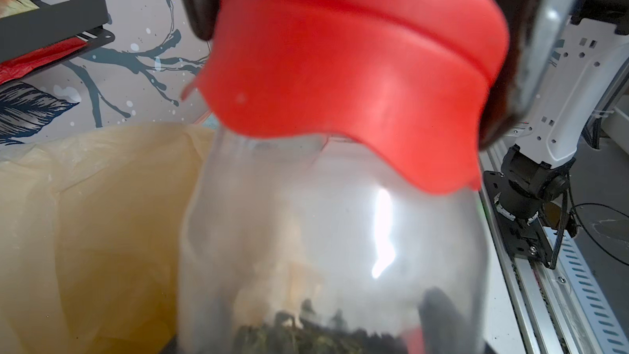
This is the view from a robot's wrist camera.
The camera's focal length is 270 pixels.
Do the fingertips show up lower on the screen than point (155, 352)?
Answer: no
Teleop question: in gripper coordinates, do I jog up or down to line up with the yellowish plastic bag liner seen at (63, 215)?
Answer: down
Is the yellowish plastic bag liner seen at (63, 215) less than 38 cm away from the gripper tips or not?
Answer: yes
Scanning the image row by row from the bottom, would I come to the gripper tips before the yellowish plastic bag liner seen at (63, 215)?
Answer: yes
